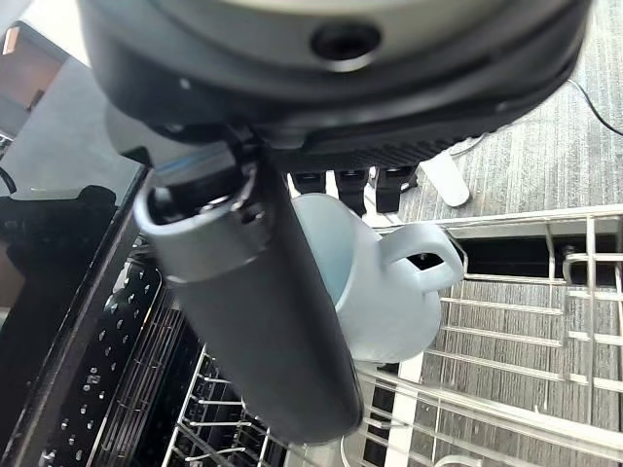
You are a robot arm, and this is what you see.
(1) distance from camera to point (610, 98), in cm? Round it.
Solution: 71 centimeters.
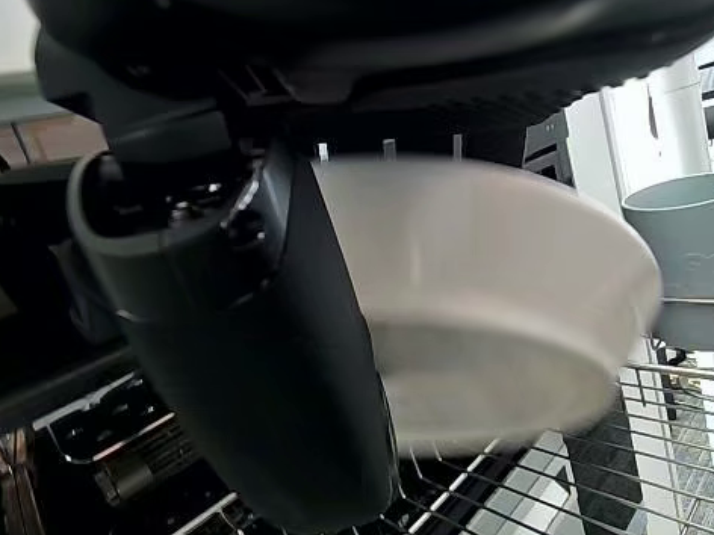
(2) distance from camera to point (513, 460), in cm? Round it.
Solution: 39 centimeters.
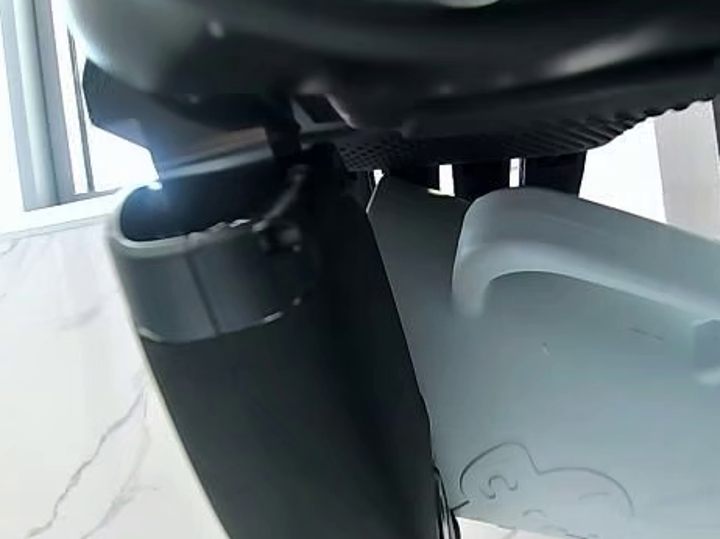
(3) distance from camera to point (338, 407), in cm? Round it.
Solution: 7 centimeters.
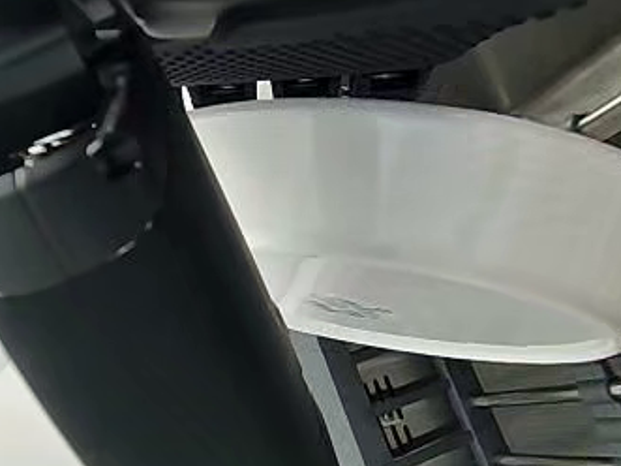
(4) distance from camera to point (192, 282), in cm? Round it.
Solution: 6 centimeters.
